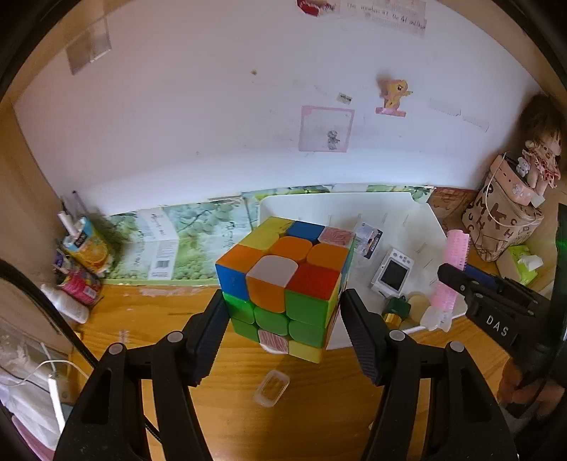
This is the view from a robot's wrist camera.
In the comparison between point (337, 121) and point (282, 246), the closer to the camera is point (282, 246).
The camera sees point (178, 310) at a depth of 33.1 cm.
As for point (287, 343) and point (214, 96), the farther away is point (214, 96).
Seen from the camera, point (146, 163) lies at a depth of 27.5 cm.
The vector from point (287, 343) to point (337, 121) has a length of 27.1 cm.
